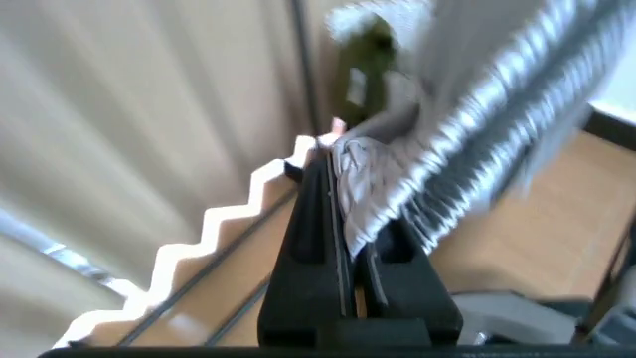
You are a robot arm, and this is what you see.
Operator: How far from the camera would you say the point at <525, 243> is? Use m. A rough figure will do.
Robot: 0.90
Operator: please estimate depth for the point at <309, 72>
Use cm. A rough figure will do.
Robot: 94
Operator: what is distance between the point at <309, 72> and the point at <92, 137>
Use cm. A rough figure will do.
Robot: 57
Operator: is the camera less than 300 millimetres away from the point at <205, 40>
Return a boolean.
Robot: false
